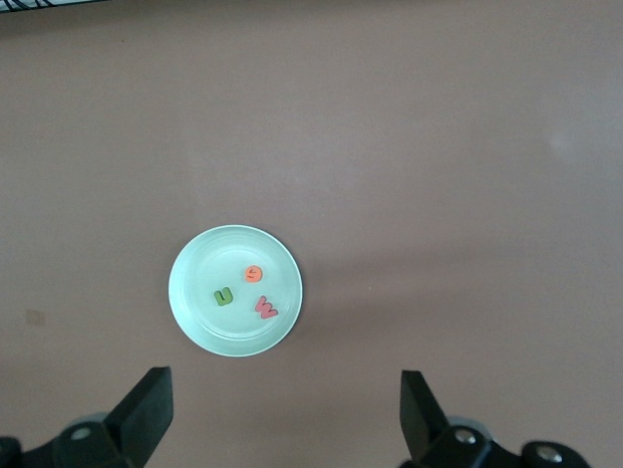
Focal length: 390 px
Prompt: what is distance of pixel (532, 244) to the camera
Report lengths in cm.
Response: 58.5 centimetres

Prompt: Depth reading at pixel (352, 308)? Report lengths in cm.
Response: 59.8 centimetres

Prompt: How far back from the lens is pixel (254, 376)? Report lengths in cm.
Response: 60.9 centimetres

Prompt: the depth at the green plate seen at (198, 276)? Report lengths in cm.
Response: 59.3 centimetres

